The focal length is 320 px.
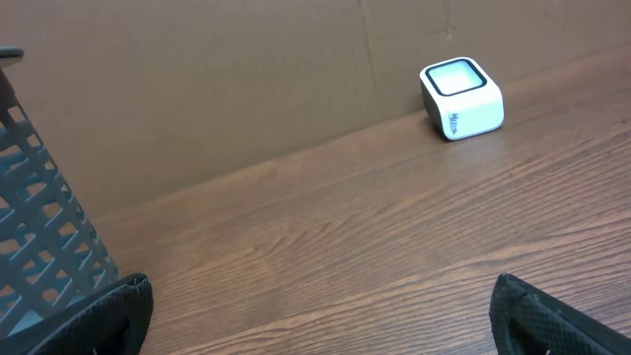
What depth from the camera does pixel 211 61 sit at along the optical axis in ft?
1.83

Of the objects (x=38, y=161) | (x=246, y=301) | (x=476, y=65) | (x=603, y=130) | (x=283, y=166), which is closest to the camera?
(x=38, y=161)

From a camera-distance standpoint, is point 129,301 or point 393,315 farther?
point 393,315

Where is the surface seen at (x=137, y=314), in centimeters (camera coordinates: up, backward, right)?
(-3.7, -8.7, -4.9)

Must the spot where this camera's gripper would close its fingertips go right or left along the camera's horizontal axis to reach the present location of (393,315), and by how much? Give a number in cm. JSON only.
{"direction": "right", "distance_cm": 6.5}

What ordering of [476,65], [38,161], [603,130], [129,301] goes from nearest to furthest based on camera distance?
[129,301]
[38,161]
[603,130]
[476,65]

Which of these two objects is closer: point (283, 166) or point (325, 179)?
point (325, 179)

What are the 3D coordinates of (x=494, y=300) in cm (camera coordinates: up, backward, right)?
(-3.3, -8.5, 4.7)

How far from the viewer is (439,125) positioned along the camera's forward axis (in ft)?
1.65

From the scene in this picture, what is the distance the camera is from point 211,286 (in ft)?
1.21

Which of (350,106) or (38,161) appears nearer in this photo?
(38,161)

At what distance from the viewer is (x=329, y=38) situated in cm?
55.8

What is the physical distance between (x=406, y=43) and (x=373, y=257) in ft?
1.37

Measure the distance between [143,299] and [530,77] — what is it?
72.2 centimetres

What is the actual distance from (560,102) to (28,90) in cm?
88.3

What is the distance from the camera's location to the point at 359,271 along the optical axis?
1.053 ft

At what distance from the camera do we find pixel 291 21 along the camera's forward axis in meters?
0.54

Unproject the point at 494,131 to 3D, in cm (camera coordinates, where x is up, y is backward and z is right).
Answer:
(7.1, -47.4, 26.4)

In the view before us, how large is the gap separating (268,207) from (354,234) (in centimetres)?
16.1

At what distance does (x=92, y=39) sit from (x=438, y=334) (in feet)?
2.12

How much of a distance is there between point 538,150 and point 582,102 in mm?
155

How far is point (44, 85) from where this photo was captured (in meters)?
0.55

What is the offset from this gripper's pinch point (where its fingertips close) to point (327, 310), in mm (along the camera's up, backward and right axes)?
(-87, -198, 10)

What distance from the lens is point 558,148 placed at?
396mm

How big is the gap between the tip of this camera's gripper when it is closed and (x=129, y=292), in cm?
5.0

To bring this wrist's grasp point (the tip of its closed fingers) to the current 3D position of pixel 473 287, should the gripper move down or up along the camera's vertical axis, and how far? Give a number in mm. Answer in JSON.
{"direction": "down", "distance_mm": 58}

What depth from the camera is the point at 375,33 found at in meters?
0.56
